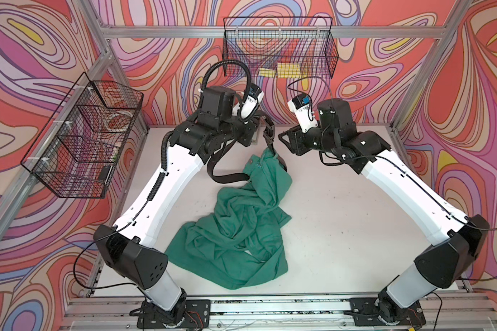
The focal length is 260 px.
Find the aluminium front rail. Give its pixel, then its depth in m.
(452, 311), 0.766 m
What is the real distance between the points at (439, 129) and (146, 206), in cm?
102.5
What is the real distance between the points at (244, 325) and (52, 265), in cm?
54.9
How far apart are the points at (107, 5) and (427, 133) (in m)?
1.248
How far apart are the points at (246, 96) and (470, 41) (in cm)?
76.9
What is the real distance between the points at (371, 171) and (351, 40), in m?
0.656
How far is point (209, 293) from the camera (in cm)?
80.4
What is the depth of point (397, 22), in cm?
92.3
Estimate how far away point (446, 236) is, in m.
0.430
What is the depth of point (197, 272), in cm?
81.7
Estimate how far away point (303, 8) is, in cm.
88.7
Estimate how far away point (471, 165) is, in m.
0.822
